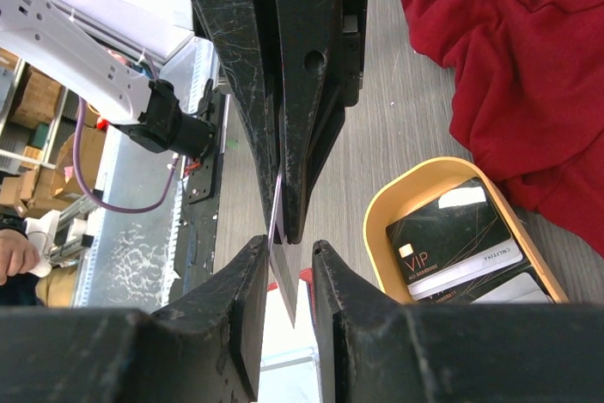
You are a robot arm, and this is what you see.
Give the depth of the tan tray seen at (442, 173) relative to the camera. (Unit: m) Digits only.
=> 0.284
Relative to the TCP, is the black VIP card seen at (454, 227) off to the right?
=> Yes
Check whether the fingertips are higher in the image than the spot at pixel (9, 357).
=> Yes
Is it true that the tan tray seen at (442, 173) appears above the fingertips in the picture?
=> Yes
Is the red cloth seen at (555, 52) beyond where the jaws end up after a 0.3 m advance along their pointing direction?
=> No
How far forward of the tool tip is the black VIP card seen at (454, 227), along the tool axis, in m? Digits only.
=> 0.082
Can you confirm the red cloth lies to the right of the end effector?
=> Yes
